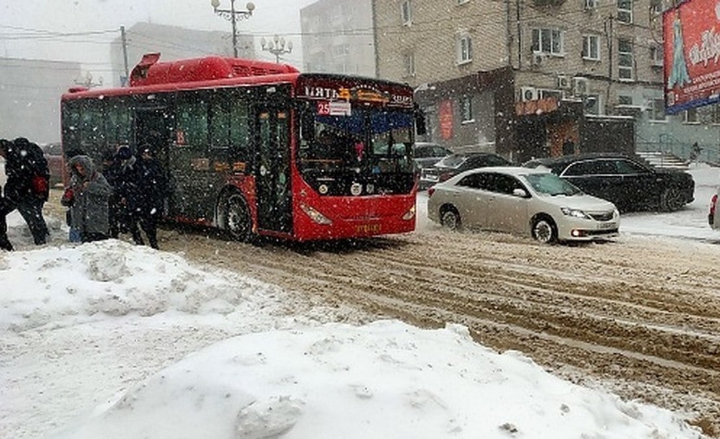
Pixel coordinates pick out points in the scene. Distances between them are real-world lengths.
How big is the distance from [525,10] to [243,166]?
2538 centimetres

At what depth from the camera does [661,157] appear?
32.6 m

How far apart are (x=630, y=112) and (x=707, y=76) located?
15624 mm

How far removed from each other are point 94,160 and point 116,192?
15.5 feet

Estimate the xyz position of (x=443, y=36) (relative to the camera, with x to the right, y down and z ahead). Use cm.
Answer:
(463, -1021, 3684)

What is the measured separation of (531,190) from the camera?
12.8 metres

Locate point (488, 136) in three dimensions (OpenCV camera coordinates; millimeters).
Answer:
(6453, -4182, 33125)

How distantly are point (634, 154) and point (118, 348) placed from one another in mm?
31083

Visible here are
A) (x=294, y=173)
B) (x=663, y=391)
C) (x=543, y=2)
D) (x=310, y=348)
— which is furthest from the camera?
(x=543, y=2)

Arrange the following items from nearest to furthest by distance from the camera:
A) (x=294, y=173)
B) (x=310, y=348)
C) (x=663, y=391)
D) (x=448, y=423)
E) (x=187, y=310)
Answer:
(x=448, y=423) < (x=310, y=348) < (x=663, y=391) < (x=187, y=310) < (x=294, y=173)

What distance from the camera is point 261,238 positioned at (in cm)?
1277

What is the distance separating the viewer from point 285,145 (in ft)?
35.7

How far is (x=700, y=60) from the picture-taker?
67.3 ft

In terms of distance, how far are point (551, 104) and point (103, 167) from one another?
2184 centimetres

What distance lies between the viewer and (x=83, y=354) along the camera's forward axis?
5.37 metres

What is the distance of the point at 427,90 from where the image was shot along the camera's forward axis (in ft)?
118

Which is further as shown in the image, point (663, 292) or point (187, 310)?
point (663, 292)

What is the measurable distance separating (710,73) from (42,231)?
18954mm

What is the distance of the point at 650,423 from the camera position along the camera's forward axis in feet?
12.8

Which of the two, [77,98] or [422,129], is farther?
[77,98]

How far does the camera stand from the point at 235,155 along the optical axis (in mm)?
11875

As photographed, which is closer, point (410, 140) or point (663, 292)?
point (663, 292)

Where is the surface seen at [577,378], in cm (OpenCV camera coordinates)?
(168, 123, 509)
